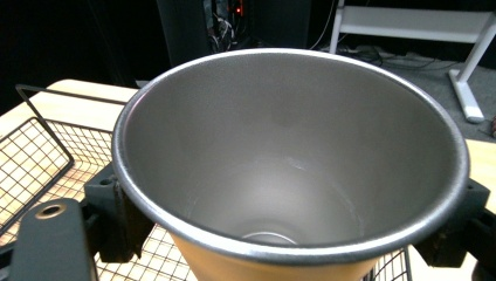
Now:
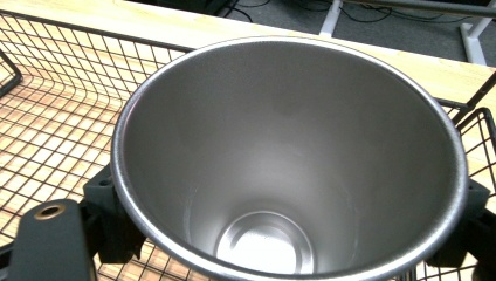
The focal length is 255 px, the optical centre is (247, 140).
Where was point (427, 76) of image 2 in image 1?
hidden
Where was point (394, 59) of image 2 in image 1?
hidden
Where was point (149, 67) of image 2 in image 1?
hidden
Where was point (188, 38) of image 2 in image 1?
hidden
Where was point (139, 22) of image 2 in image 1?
hidden
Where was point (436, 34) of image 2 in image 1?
[427, 80]
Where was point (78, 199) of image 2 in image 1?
hidden
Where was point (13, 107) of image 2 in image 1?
[68, 187]
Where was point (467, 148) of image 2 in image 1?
hidden
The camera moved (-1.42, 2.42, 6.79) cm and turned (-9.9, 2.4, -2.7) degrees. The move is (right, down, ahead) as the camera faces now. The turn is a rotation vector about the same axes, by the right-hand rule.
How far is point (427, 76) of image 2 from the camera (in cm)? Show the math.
In image 1: hidden, so can't triangulate
Depth by eye ≈ 25.3 cm
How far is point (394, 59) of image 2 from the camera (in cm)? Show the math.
In image 1: hidden, so can't triangulate
Depth by eye ≈ 27.0 cm
